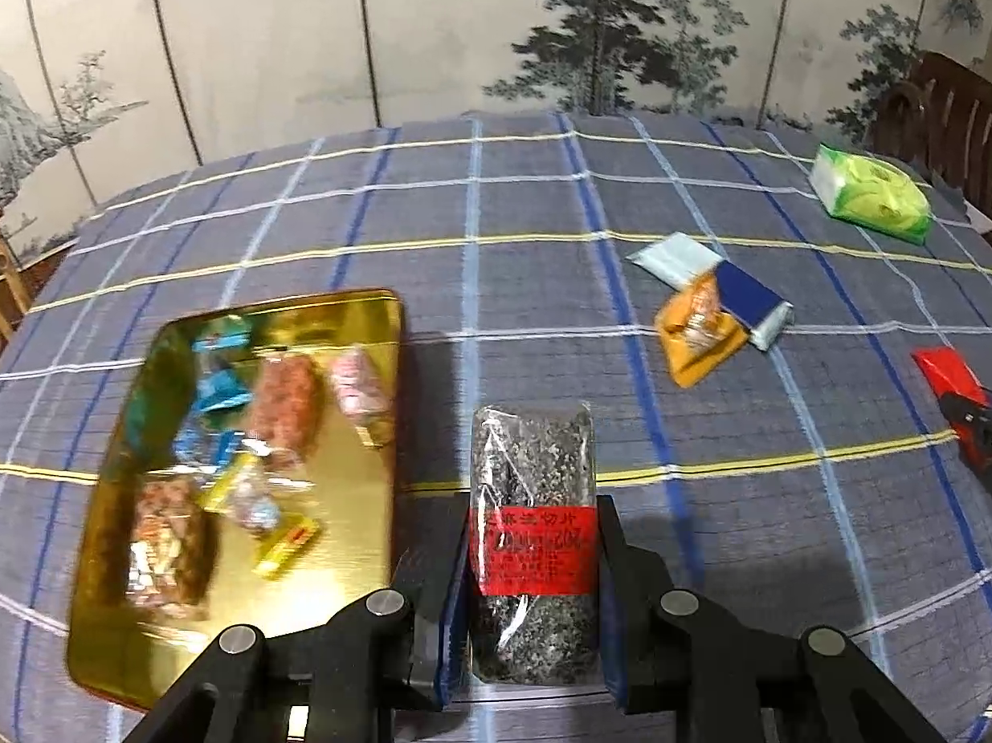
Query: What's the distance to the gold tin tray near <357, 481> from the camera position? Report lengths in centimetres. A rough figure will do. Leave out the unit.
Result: 25
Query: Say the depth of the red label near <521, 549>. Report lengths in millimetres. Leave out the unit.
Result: 91
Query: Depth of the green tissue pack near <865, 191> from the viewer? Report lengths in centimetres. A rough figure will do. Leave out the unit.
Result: 41
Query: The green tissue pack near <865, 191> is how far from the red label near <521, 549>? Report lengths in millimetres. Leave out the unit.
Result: 535
